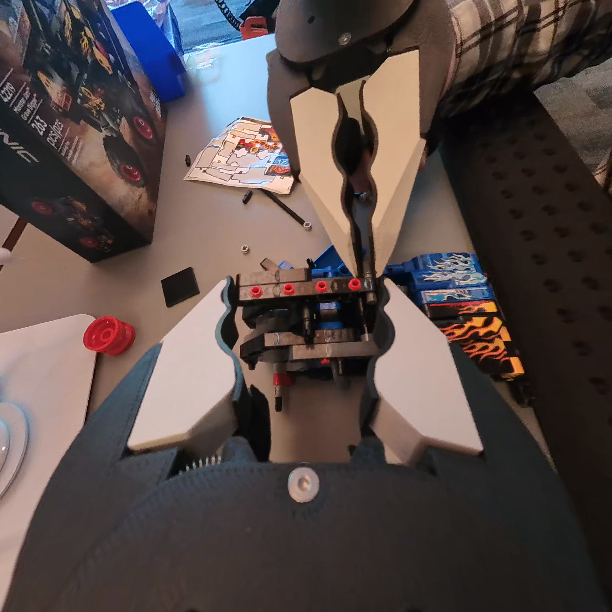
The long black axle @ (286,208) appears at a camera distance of 26.2 centimeters.
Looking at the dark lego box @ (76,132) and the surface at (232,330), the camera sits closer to the surface at (232,330).
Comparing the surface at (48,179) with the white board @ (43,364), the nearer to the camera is the surface at (48,179).
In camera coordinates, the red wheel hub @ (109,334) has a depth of 22.2 centimeters.
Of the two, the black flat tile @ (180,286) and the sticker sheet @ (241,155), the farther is the sticker sheet.
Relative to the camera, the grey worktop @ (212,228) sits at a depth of 27.3 centimeters.
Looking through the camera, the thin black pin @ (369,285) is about 12.4 centimeters away.
